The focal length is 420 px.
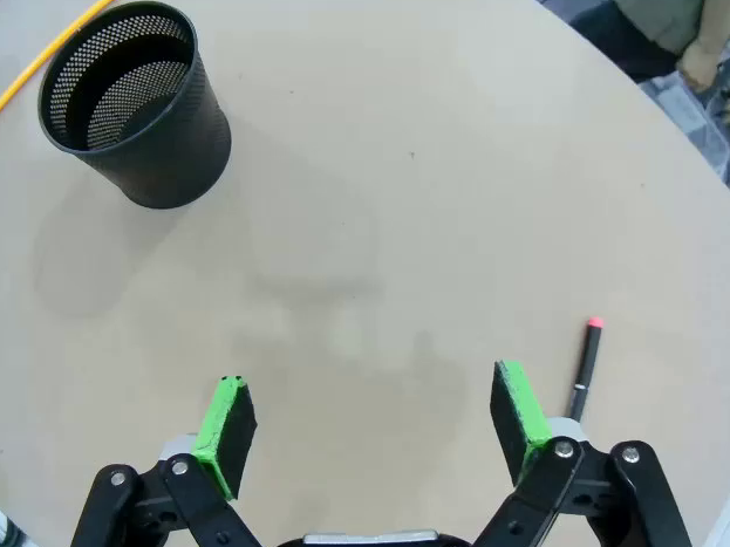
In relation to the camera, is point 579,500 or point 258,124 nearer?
point 579,500

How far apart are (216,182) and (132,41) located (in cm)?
10.1

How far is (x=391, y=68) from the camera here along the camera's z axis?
10.68 inches

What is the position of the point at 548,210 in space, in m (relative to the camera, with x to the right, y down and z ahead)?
(0.129, -0.045, 0.277)

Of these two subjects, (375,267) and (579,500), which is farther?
(375,267)

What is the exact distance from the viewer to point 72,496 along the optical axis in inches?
8.23

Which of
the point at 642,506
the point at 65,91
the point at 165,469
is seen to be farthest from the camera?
the point at 65,91

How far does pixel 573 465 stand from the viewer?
0.083 meters

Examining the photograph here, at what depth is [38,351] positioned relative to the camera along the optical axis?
217 mm

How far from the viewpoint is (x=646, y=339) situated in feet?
0.922

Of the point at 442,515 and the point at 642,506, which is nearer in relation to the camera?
the point at 642,506

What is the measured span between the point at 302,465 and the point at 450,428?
0.095m

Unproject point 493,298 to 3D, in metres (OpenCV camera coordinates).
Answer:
(0.083, 0.016, 0.264)

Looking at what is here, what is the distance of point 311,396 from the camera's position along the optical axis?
0.794ft

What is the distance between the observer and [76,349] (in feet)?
0.729

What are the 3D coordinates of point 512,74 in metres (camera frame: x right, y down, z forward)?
(0.112, -0.152, 0.285)

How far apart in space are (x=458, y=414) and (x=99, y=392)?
22.9 cm

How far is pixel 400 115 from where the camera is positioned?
268 millimetres

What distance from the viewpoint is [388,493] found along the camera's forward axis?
242 mm

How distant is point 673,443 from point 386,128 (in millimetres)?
352

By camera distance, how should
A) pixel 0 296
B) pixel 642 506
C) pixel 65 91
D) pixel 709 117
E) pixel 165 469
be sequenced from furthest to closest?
pixel 709 117 > pixel 0 296 > pixel 65 91 > pixel 165 469 > pixel 642 506

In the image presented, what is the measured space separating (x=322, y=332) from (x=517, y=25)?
28.6 centimetres

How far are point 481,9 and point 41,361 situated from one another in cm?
41.5
